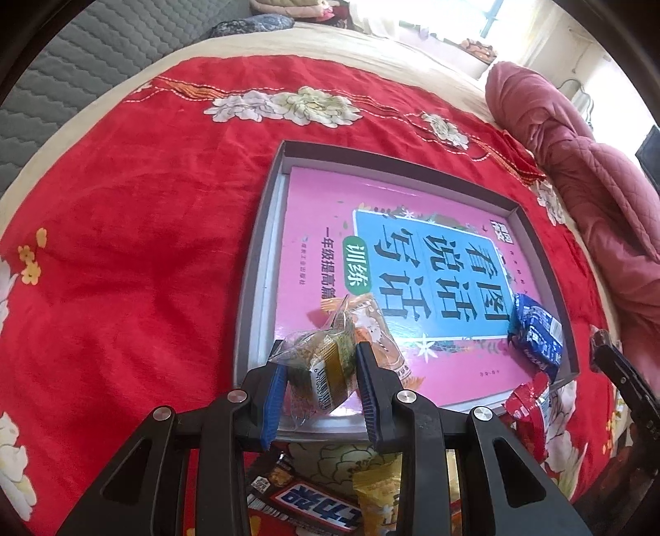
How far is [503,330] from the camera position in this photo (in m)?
0.184

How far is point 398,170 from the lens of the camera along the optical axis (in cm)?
23.0

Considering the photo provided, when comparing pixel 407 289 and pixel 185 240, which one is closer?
pixel 185 240

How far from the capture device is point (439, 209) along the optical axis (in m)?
0.240

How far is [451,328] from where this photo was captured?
0.571 feet

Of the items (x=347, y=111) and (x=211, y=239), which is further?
(x=347, y=111)

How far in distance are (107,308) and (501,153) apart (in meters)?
0.603

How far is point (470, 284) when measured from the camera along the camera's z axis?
20.0 centimetres

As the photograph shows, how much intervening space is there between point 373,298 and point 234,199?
0.434ft

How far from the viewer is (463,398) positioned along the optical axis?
14.9 centimetres

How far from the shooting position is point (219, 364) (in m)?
0.134

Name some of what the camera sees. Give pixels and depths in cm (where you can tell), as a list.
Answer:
- red floral blanket (124,231): 14.9 cm
- clear-wrapped greenish snack (320,371)
- red packet (530,406)
- orange packet (378,330): 14.2 cm
- grey tray (252,264): 14.0 cm
- yellow packet (378,491): 8.2 cm

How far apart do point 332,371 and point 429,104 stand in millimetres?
533

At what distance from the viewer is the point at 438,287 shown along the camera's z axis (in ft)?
0.623

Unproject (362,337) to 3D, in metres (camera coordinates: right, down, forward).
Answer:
(0.020, 0.030, 0.135)

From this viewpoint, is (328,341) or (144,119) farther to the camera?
(144,119)

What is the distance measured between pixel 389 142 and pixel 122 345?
32.9 centimetres

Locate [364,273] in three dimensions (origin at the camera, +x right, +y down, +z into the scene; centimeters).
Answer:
(2.9, -0.7, 18.2)
